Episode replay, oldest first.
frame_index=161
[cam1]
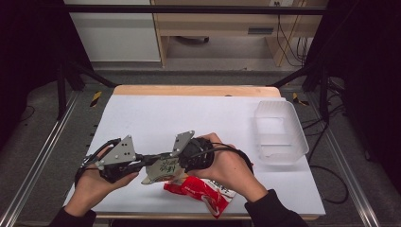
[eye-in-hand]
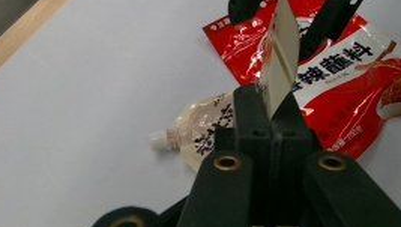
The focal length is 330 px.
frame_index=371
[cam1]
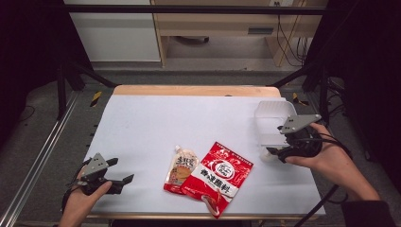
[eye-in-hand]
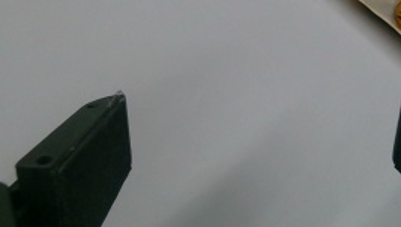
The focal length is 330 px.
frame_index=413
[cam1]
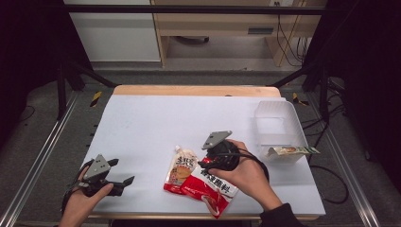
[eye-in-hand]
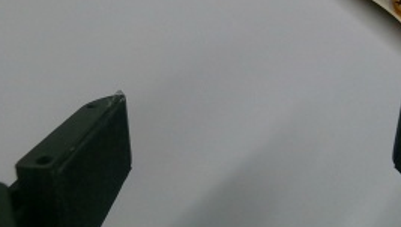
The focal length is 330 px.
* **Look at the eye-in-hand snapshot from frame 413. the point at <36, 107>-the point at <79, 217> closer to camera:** the point at <79, 217>
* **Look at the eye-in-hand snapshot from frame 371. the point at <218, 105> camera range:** 17.8 cm
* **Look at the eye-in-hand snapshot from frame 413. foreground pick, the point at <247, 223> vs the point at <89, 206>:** the point at <89, 206>
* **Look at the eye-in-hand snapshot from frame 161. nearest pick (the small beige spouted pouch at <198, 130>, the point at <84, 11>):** the small beige spouted pouch at <198, 130>
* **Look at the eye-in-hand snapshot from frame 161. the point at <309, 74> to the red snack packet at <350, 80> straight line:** 4.3 cm
